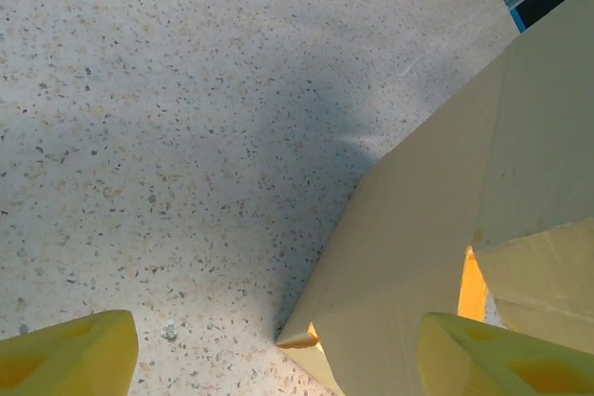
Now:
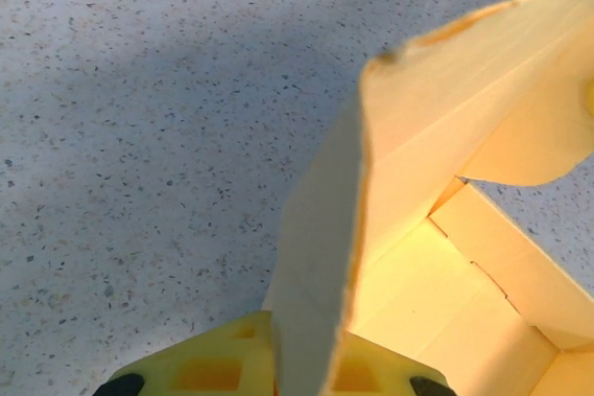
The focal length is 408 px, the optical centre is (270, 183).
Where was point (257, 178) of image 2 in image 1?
[276, 150]
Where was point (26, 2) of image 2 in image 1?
out of view
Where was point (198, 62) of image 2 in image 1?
[247, 46]
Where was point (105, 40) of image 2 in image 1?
[179, 1]
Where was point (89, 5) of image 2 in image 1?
out of view
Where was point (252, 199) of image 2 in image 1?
[270, 164]
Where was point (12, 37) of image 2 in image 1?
out of view
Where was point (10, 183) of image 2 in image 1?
[87, 87]
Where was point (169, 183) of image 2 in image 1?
[211, 131]
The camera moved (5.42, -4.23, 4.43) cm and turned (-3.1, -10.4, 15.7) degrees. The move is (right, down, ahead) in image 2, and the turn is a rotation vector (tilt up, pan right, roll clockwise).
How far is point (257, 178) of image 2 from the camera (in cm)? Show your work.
Same point in image 1: (276, 150)
Lens distortion: small
Without the rotation = (276, 150) rotated by (3.1, 10.4, -15.7) degrees = (338, 116)
Parallax in x = 338 − 257 = 81 px
Pixels from centre = 338 − 270 = 68 px
Depth = (focal length × move right − pixels from centre × move ahead) ÷ parallax = (408 × 5.42 − 68 × 4.43) ÷ 81 = (2211.36 − 301.24) ÷ 81 = 1910.12 ÷ 81 = 23.6 cm
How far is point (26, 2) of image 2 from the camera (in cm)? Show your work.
Same point in image 1: out of view, so can't triangulate
Depth ≈ 24.9 cm
